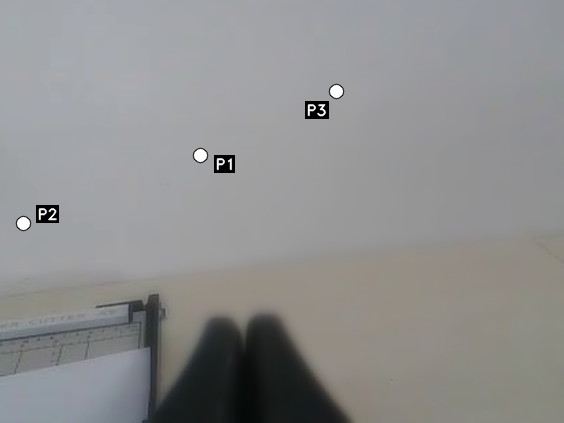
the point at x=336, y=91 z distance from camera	64.1 centimeters
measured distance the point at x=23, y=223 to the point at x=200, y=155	18.9 centimeters
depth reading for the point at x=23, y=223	65.9 centimeters
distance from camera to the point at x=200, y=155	65.1 centimeters
